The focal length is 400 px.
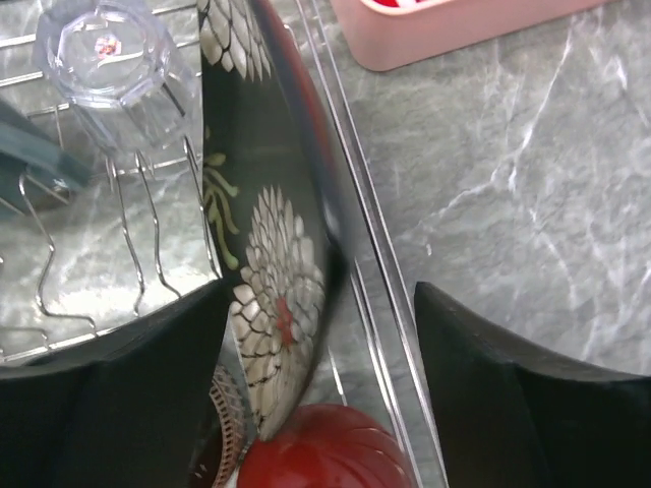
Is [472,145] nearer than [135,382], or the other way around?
[135,382]

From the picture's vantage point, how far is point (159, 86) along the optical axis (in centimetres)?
21.0

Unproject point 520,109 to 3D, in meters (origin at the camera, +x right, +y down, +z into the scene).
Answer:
(0.158, -0.112, 0.336)

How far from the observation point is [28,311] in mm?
292

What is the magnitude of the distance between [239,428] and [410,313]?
5.66 inches

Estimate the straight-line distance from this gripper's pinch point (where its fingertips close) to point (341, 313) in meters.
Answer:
0.156

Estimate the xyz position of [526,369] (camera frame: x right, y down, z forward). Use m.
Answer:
(0.034, 0.023, 0.071)

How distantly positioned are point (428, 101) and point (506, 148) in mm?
75

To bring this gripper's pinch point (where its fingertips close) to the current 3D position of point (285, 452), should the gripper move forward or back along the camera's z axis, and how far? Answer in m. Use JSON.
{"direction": "forward", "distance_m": 0.072}

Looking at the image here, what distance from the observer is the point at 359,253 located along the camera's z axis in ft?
1.016

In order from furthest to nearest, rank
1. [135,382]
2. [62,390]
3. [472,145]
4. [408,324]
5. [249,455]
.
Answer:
[472,145] > [408,324] > [249,455] > [135,382] > [62,390]

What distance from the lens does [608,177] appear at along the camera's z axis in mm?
329

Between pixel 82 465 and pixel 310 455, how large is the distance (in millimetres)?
168

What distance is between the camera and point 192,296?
0.416ft

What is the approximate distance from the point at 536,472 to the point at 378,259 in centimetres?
24.5

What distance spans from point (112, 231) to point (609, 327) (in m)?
0.392

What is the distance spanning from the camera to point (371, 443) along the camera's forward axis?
0.758 ft

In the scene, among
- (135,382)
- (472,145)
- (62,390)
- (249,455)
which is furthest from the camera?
(472,145)

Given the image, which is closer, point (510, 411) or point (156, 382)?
point (510, 411)

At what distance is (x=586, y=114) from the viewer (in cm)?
33.8

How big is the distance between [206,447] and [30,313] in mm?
175

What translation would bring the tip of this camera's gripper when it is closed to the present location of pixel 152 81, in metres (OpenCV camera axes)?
(-0.089, -0.102, 0.057)

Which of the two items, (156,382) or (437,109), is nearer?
(156,382)

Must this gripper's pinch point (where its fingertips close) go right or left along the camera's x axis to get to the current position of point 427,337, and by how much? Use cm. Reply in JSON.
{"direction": "right", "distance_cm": 3.6}

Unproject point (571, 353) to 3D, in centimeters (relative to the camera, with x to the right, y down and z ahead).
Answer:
(18.2, 8.5, 30.4)

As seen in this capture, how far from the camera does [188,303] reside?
0.386 feet

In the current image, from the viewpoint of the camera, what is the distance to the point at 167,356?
98 millimetres
